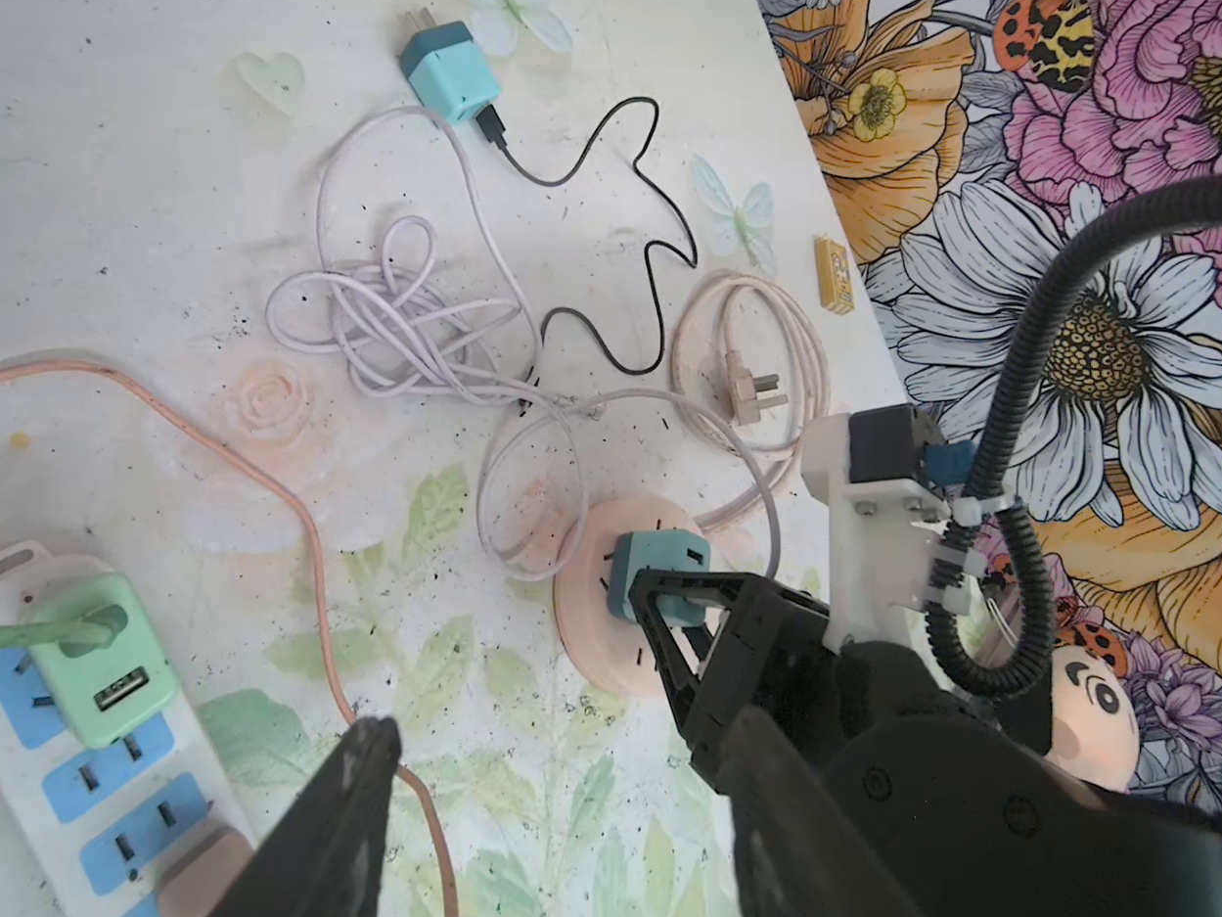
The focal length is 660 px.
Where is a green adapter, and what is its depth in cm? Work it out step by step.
Position in the image: (113, 684)
Endpoints: (66, 590), (134, 729)
Size in the image = sqrt((134 - 66)^2 + (729 - 590)^2) = 155 px
True size ≈ 4.1 cm
Depth = focal length * true size / size in the image = 660 * 4.1 / 155 = 17.5 cm
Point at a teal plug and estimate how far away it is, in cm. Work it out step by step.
Position in the image: (446, 68)
Endpoints: (411, 85), (476, 43)
Size in the image = sqrt((476 - 411)^2 + (85 - 43)^2) = 77 px
True size ≈ 4.5 cm
Depth = focal length * true size / size in the image = 660 * 4.5 / 77 = 38.6 cm
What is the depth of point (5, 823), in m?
0.22
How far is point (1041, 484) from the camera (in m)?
0.65
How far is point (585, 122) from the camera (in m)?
0.47
